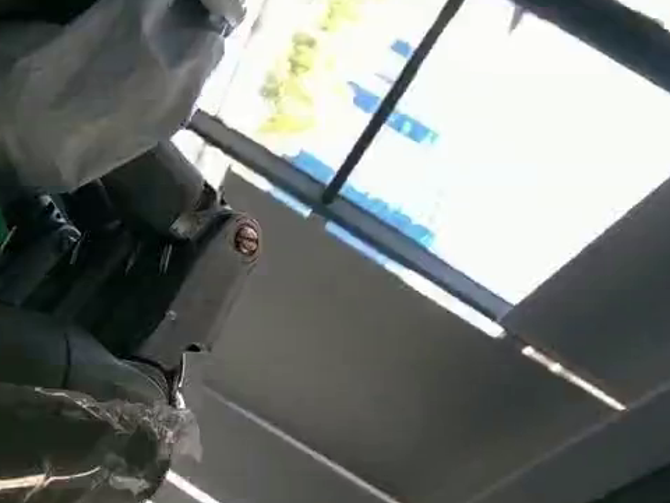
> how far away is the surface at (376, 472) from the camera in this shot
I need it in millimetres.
3642 millimetres.
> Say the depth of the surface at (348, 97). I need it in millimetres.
2724 millimetres.
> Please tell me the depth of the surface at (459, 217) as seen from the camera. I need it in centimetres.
290.0 centimetres.
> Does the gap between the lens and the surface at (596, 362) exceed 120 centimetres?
Yes.
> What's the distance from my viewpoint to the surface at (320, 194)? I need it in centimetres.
297.7 centimetres.
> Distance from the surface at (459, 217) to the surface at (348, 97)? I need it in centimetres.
75.5 centimetres.
